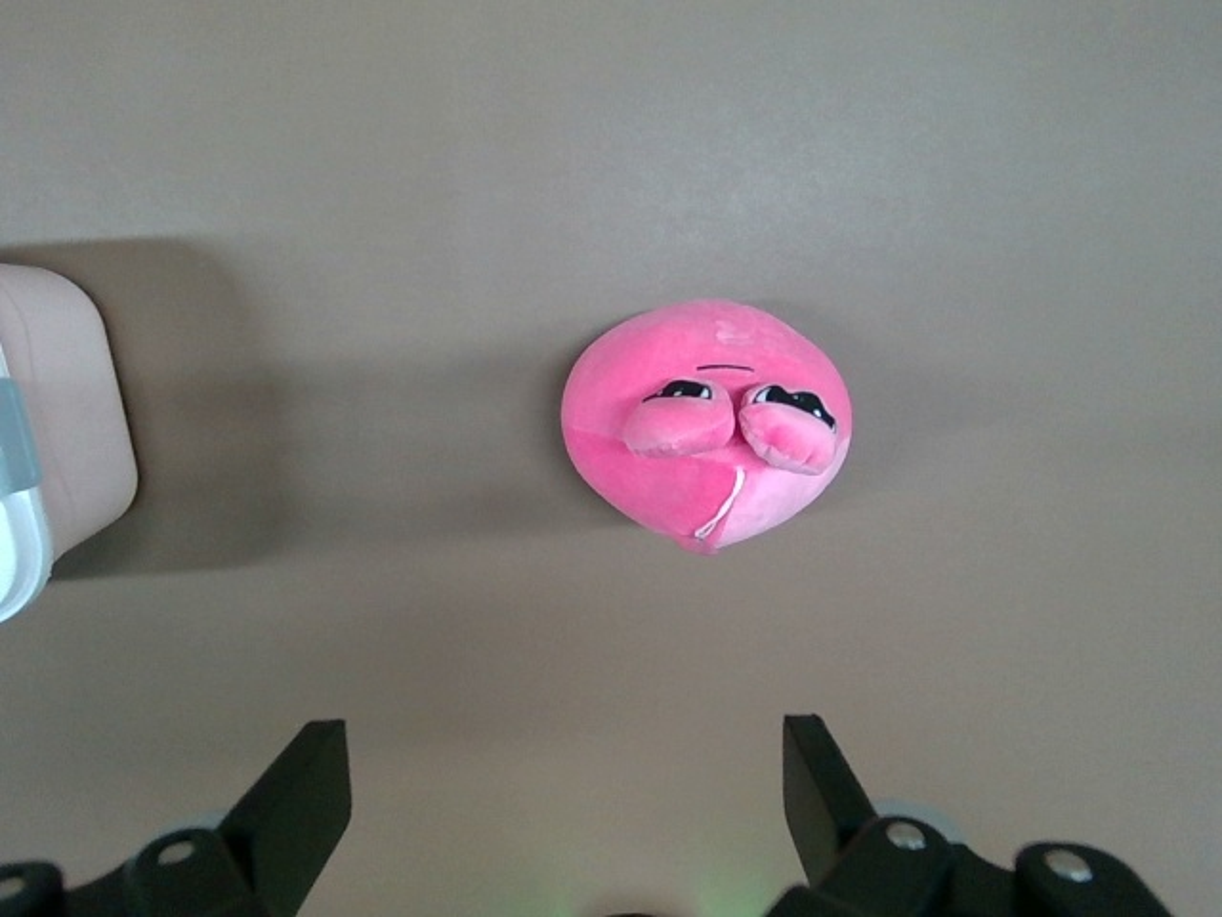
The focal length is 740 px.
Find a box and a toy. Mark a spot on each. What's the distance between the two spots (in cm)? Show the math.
Box: pixel (50, 440), depth ≈ 44.7 cm
Toy: pixel (709, 428), depth ≈ 36.7 cm
Difference in the image plane ≈ 39.2 cm
Depth difference = 44.7 − 36.7 = 8.0 cm
Total distance = √(difference in the image plane² + depth difference²) = √(39.2² + 8.0²) = 40.0 cm
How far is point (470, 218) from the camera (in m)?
0.521
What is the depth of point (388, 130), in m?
0.506
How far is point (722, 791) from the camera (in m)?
0.644
